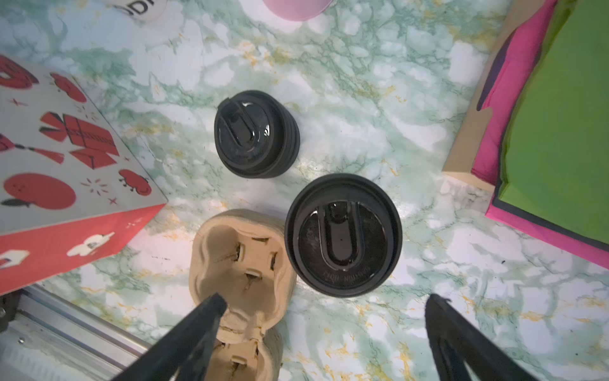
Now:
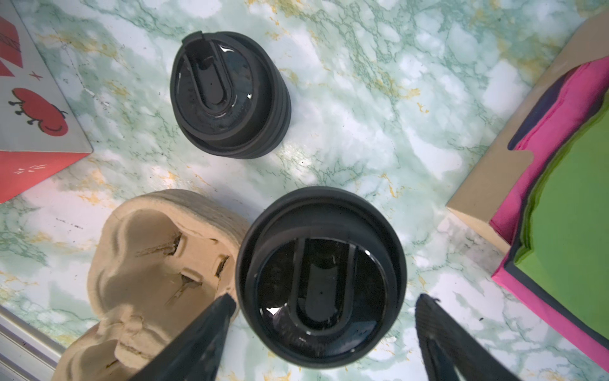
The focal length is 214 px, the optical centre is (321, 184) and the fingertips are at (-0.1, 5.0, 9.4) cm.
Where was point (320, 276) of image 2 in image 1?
[338, 229]
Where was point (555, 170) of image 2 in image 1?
[517, 115]
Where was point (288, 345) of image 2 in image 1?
[328, 281]
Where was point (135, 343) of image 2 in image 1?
[227, 323]
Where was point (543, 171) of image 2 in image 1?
[510, 119]
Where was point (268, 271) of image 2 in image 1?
[305, 234]
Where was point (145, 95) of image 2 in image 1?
[195, 151]
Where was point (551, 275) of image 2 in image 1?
[534, 200]
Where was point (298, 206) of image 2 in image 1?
[316, 191]
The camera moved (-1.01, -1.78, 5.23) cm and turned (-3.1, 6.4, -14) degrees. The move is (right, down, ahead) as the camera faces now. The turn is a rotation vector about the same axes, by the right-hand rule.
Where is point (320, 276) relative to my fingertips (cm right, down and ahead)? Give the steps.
Same point in image 1: (338, 229)
Lens distortion: small
With the camera's turn undone = (338, 229) rotated by (3.1, -6.4, 14) degrees = (304, 217)
Parallax in y = 217 - 276 = -59 px
Pixels from centre = 217 - 184 = 33 px
Depth = (focal length * move down - pixels from centre * move ahead) / parallax = (214 * (-1.78) - 33 * 5.23) / (-59) = (-380.92 - 172.59) / (-59) = -553.51 / (-59) = 9.4 cm
Right of the camera ~ 0.0 cm
Down from the camera ~ 3.8 cm
Offset = (right, down, depth) - fingertips = (0.0, 3.8, 9.4) - (-0.1, 5.0, 9.4) = (0.1, -1.2, 0.0) cm
Between the fingers? maybe
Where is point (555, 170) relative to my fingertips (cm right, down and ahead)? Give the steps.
Same point in image 1: (517, 115)
Lens distortion: small
With the camera's turn undone = (517, 115) rotated by (3.1, -6.4, 14) degrees = (490, 152)
Parallax in x = 490 - 555 = -65 px
Pixels from centre = 490 - 321 = 169 px
Depth = (focal length * move right - pixels from centre * move ahead) / parallax = (214 * (-1.01) - 169 * 5.23) / (-65) = (-216.14 - 883.87) / (-65) = -1100.01 / (-65) = 16.9 cm
Right of the camera = (x - centre x) * depth / focal length = (555 - 321) * 16.9 / 214 = 18.5 cm
Down from the camera = (y - centre y) * depth / focal length = (170 - 184) * 16.9 / 214 = -1.1 cm
Offset = (right, down, depth) - fingertips = (18.5, -1.1, 16.9) - (-0.1, 5.0, 9.4) = (18.6, -6.1, 7.5) cm
Between the fingers? no
